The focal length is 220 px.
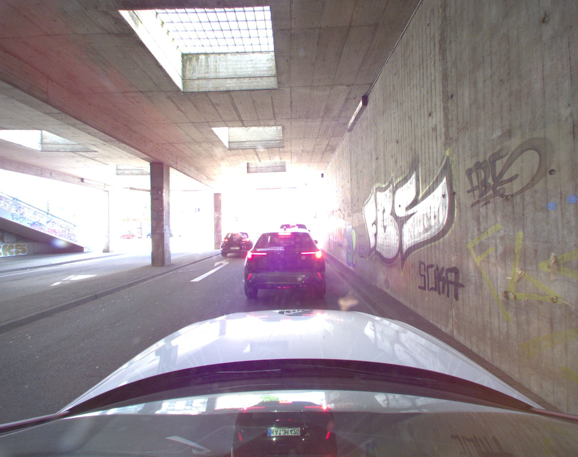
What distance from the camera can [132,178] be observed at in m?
13.6

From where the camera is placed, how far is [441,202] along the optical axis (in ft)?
9.74

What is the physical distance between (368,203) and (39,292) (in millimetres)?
8155

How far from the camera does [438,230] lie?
9.92ft

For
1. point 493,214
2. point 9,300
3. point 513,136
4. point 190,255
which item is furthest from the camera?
point 190,255

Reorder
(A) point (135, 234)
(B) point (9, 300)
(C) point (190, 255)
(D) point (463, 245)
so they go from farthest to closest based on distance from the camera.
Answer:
1. (A) point (135, 234)
2. (C) point (190, 255)
3. (B) point (9, 300)
4. (D) point (463, 245)

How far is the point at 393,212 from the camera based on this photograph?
4.34 meters

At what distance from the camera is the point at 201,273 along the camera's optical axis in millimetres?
7486

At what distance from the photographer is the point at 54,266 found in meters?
10.4

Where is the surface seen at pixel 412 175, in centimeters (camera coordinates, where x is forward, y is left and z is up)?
(365, -201, 86)

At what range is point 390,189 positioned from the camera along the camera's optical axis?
4522 mm

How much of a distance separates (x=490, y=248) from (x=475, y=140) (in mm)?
1182

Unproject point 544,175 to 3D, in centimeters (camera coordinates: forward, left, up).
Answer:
(176, -205, 41)

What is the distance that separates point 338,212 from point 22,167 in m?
15.6

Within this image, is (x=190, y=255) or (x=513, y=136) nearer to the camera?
(x=513, y=136)

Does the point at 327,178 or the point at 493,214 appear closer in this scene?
the point at 493,214

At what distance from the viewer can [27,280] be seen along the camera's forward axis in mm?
7155

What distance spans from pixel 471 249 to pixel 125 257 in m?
16.4

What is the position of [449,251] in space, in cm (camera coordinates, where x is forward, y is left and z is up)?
(281, -204, -31)

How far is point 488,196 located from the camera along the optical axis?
227 centimetres

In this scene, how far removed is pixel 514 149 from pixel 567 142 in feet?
1.27

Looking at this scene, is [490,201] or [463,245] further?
[463,245]

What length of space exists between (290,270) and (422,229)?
246 cm
